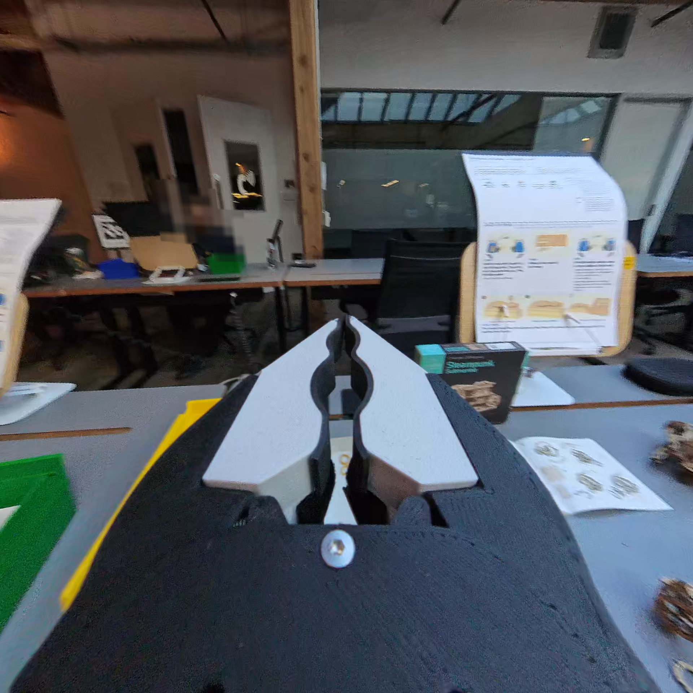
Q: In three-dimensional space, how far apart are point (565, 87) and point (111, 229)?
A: Approx. 5.12 metres
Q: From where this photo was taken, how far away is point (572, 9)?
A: Approx. 3.13 metres
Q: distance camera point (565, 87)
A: Approx. 3.42 metres
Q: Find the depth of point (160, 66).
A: Approx. 3.48 metres
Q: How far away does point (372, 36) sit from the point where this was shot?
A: Approx. 3.13 metres
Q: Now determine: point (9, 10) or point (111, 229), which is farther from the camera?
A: Point (9, 10)
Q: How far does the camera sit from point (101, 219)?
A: Approx. 2.46 metres
